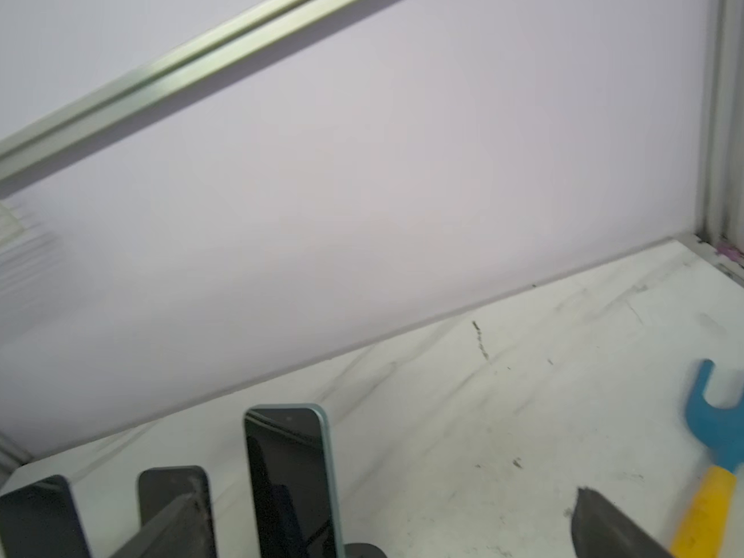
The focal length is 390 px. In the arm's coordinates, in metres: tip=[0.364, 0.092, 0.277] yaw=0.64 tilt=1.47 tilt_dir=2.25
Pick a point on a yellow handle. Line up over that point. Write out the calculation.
Yellow handle: pixel (706, 521)
Going straight down, the gripper lands: below the picture
Offset right in the picture ~ 0.137 m
Offset up in the picture ~ 0.092 m
Picture right, in the arm's axes = (cos(yaw), sin(yaw)) = (cos(0.64), sin(0.64)) = (0.802, 0.597)
Picture up, in the arm's axes = (-sin(yaw), cos(yaw)) = (-0.597, 0.802)
Move = offset right * picture right + offset up * picture up = 0.137 * (0.802, 0.597) + 0.092 * (-0.597, 0.802) = (0.055, 0.156) m
Goal = tip + move = (0.364, 0.092) + (0.055, 0.156) = (0.419, 0.248) m
Distance to move = sqrt(0.055**2 + 0.156**2) = 0.165 m
Lined up already (within 0.02 m)? 0.165 >= 0.02, so no
